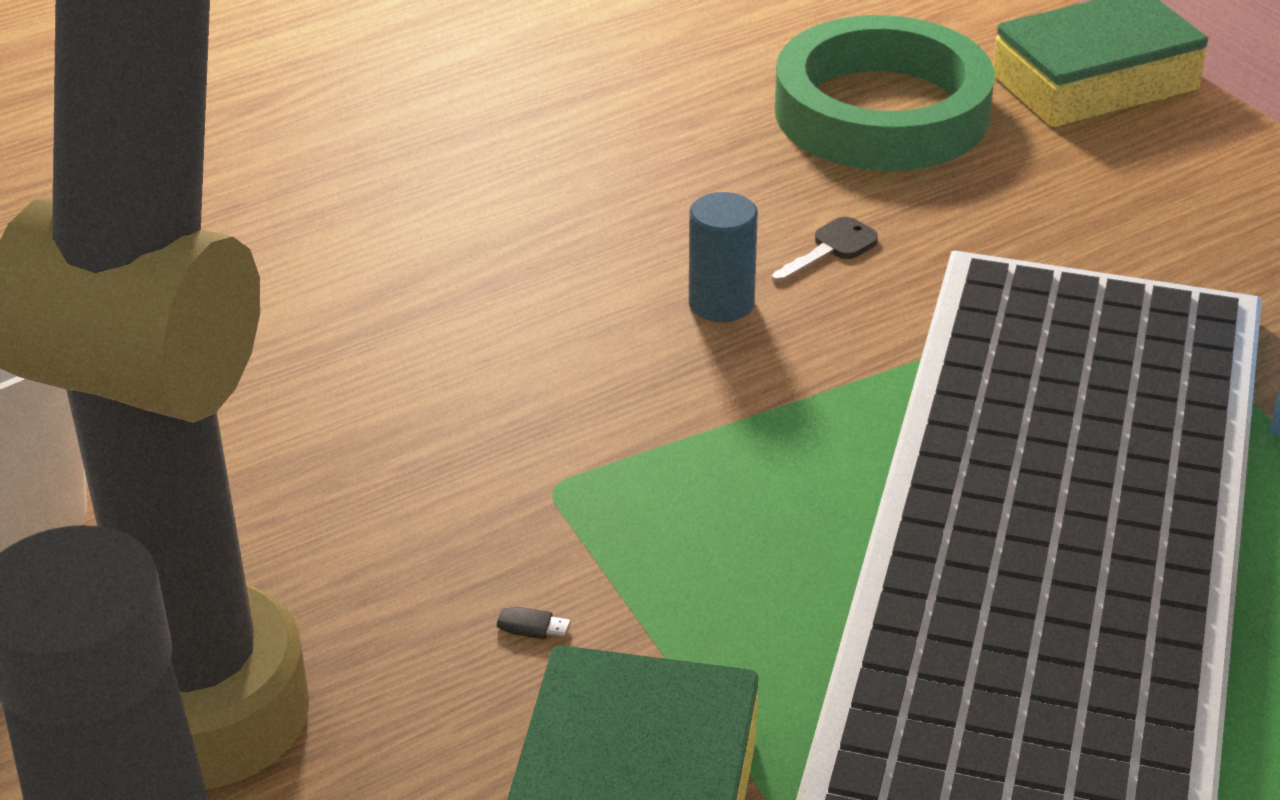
the cylinder at column 722, row 256 z-depth: 880 millimeters
the surface at column 1019, row 779 distance to camera: 687 millimeters
the key at column 834, row 242 depth value: 942 millimeters
the sponge at column 1098, row 58 depth value: 1011 millimeters
the plug at column 532, row 623 to the sponge at column 1098, row 58 dist: 431 millimeters
the surface at column 303, row 452/the surface at column 218, row 638 closer to camera: the surface at column 218, row 638
the surface at column 1033, row 101-the surface at column 1146, row 358 closer to camera: the surface at column 1146, row 358
